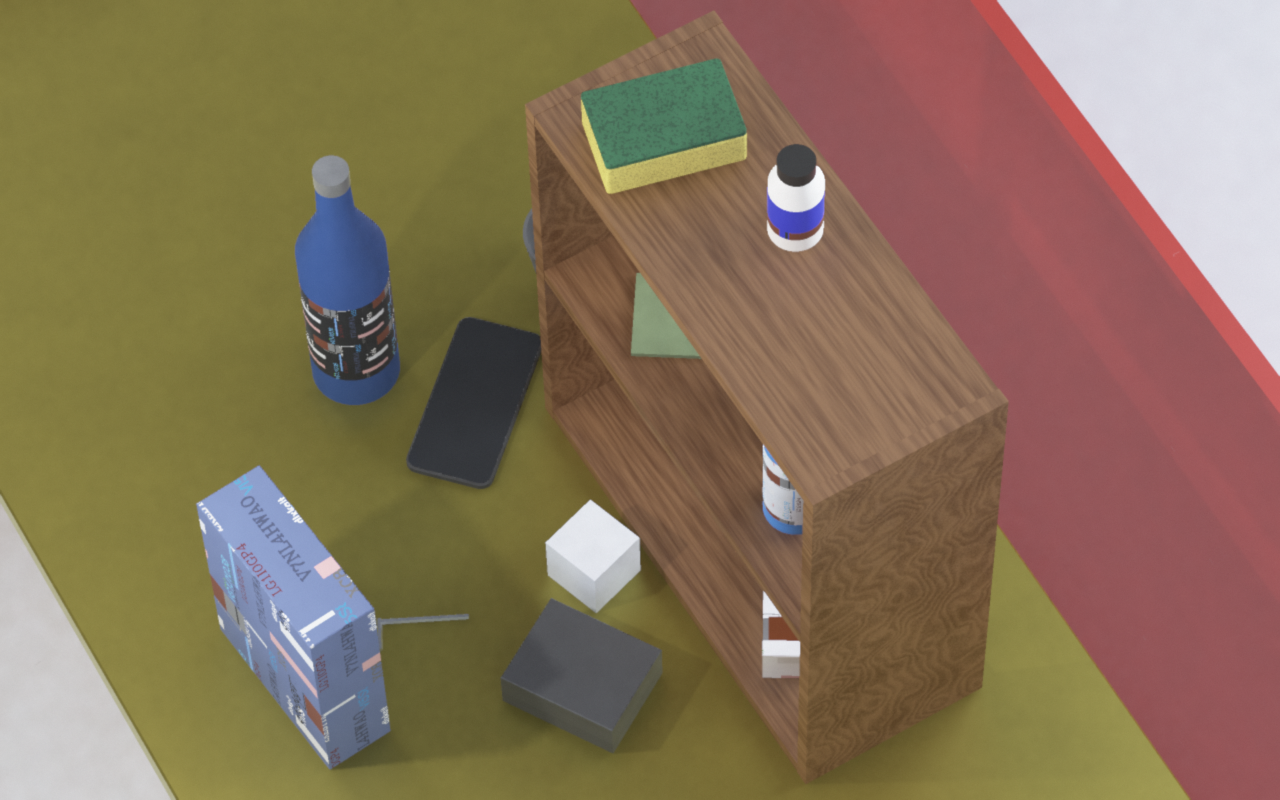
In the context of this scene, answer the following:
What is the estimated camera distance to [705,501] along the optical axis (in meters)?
3.762

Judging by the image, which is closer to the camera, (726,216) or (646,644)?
(726,216)

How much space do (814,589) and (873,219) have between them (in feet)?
3.688

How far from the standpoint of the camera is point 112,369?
4107 millimetres

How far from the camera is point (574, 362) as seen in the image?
4018 mm

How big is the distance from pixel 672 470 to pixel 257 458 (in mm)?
354

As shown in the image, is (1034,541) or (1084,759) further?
(1034,541)

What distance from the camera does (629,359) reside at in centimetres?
382.9

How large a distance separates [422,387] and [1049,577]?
85.6cm

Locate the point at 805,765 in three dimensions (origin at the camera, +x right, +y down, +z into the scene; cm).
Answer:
(13.4, 29.6, 386.0)

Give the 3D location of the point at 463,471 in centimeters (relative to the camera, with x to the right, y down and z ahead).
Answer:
(-15.0, 6.1, 403.8)

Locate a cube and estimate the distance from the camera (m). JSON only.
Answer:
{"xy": [593, 556], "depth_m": 3.939}

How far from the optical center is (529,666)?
12.801 feet

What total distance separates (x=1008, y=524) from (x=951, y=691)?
0.840 metres

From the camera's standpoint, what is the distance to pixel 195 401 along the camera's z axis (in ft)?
13.416

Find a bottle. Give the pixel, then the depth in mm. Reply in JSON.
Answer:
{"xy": [346, 293], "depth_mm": 3934}

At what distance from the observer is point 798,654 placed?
389.1 cm

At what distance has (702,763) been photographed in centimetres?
389.9

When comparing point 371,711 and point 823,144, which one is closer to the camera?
point 371,711
